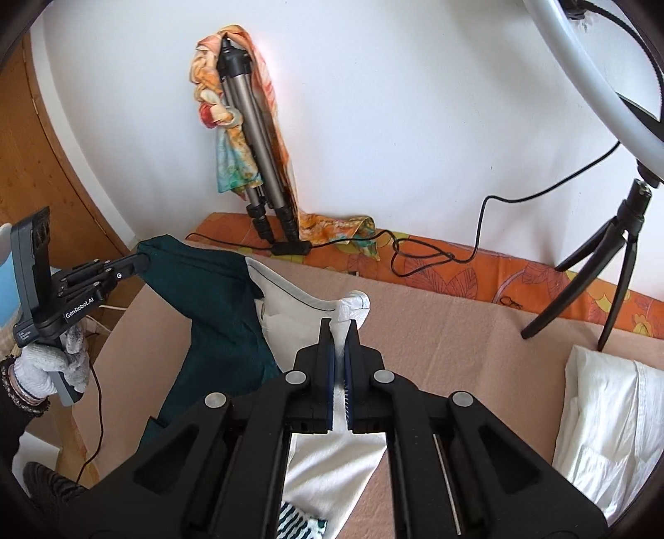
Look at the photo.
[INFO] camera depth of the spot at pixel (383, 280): 0.321 m
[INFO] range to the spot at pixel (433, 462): 0.044 m
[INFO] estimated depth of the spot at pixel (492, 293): 0.271 m
